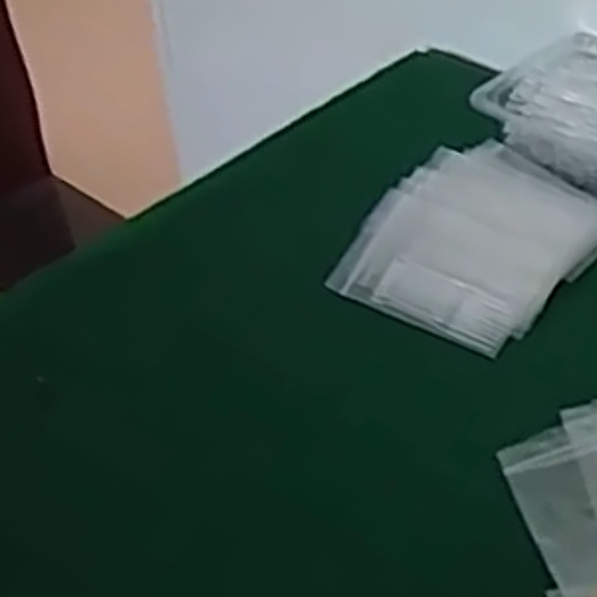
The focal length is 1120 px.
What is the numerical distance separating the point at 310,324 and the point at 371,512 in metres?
0.15

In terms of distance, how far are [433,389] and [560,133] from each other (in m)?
0.19

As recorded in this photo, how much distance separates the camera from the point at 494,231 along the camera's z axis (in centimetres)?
68.0

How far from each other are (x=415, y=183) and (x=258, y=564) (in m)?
0.27

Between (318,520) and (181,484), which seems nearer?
(181,484)

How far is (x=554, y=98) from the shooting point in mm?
748

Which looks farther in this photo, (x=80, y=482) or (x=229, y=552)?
(x=229, y=552)

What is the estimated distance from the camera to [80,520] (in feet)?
2.11

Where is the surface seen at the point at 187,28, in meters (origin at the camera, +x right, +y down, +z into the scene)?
(-0.101, -0.245, 1.045)

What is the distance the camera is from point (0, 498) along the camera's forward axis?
0.60m

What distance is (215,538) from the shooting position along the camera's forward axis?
0.72m

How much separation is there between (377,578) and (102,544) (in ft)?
0.73

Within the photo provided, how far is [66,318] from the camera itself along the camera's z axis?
62.8 centimetres

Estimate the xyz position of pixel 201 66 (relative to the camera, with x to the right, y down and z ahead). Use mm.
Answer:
(-89, -211, 1042)

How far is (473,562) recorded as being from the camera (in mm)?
814

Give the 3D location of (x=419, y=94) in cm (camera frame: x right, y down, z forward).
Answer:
(9.5, -16.0, 89.4)

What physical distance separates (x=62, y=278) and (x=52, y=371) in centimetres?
5.4

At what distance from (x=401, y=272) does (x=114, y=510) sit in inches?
8.71

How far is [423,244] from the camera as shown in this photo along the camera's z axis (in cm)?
68.0

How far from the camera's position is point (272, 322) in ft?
2.30

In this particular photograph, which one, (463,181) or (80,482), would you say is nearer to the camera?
(80,482)
